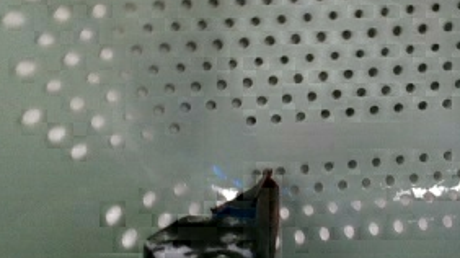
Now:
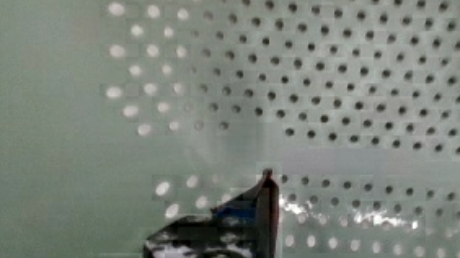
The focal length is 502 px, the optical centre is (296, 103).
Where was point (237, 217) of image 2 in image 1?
on the gripper
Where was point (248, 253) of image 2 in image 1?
on the gripper
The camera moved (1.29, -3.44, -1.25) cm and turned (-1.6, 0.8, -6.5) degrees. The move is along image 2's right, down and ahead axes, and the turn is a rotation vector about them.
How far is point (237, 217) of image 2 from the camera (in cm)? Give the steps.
In image 1: it moves with the camera, so can't triangulate
Estimated depth ≈ 12.7 cm
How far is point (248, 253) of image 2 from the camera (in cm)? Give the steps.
In image 1: it moves with the camera, so can't triangulate
Estimated depth ≈ 11.0 cm
